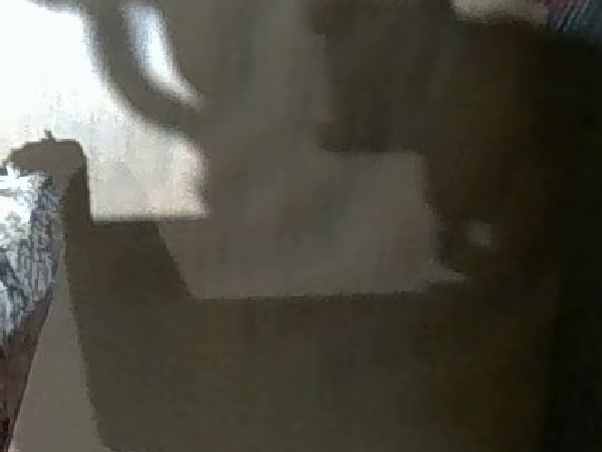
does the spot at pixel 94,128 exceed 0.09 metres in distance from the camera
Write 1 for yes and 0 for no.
1

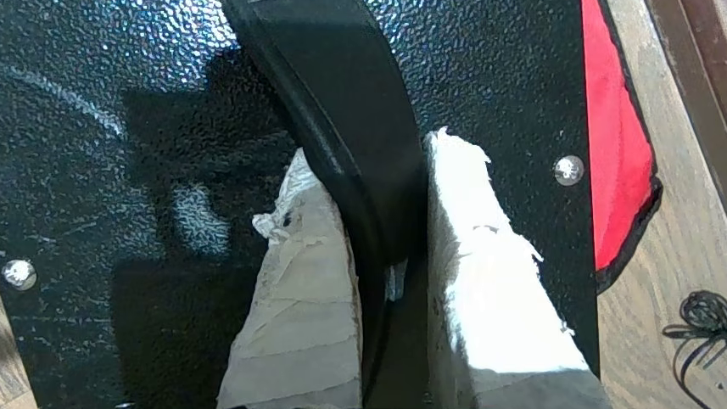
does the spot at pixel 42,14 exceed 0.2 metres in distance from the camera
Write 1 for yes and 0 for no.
0

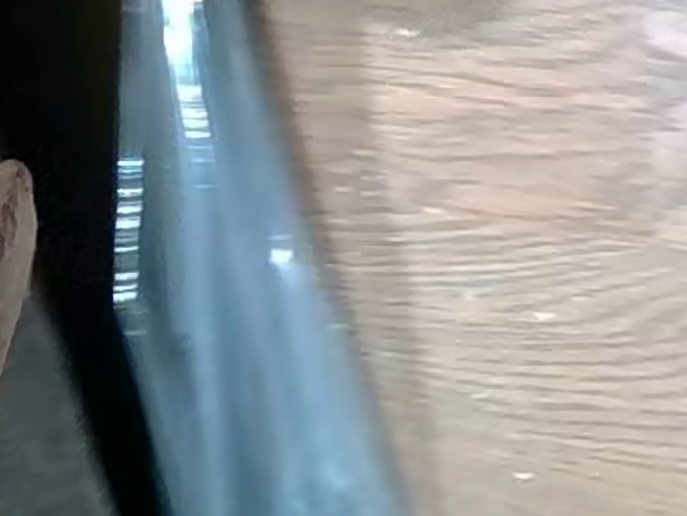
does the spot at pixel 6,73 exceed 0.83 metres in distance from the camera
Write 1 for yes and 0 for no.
0

